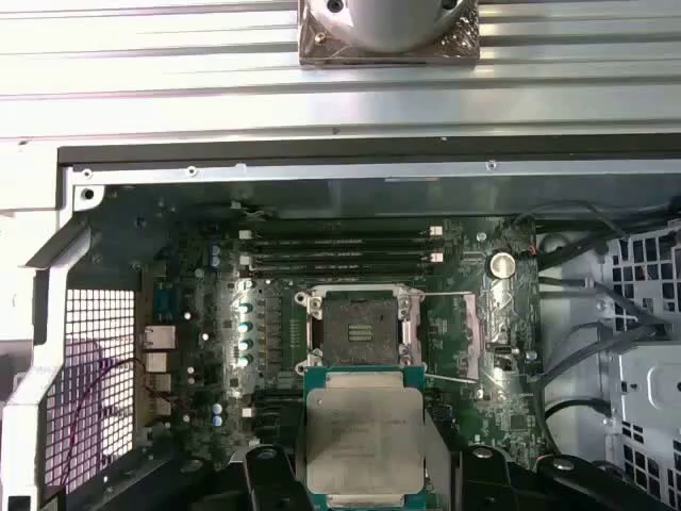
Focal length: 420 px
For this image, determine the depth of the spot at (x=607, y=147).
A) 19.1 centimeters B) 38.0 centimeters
A) 19.1 centimeters
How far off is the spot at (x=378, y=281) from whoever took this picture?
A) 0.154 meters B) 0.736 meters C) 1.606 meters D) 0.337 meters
D) 0.337 meters
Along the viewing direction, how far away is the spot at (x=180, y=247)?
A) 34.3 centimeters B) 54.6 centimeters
A) 34.3 centimeters
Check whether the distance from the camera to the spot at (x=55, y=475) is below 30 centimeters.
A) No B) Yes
B) Yes
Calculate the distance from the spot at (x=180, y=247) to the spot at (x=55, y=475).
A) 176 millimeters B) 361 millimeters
A) 176 millimeters
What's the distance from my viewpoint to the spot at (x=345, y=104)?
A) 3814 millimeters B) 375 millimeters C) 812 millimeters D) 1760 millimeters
B) 375 millimeters
